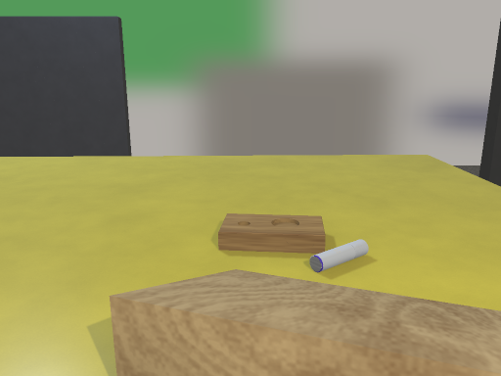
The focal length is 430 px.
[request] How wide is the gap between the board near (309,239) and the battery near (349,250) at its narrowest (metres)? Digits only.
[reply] 0.010
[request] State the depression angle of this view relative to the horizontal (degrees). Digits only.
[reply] 15
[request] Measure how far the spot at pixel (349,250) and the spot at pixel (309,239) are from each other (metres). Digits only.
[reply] 0.028
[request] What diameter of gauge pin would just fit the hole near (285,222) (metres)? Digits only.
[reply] 0.020
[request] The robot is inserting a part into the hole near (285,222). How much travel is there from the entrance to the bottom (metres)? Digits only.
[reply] 0.003
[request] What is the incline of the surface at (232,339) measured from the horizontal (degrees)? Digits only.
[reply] 90
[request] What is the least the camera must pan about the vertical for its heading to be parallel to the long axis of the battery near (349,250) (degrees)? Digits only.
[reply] 53
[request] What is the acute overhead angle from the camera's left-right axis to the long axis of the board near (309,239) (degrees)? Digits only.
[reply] 5
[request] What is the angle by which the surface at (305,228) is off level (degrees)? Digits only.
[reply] 0
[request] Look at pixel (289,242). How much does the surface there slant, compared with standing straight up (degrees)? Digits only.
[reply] 0
